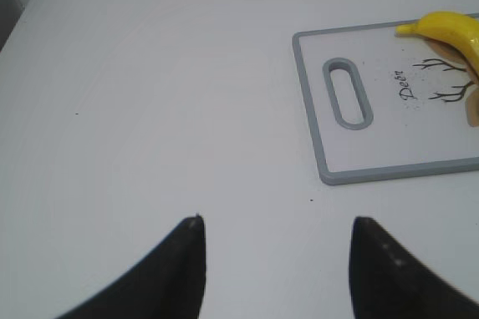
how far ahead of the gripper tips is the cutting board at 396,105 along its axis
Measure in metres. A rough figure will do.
0.33 metres
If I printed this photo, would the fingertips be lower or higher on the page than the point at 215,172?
lower
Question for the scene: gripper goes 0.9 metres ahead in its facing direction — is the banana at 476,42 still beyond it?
no
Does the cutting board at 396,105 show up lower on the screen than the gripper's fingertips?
no
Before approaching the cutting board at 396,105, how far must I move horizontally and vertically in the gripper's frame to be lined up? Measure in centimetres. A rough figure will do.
13 centimetres right / 5 centimetres down
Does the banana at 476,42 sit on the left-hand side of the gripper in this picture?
no
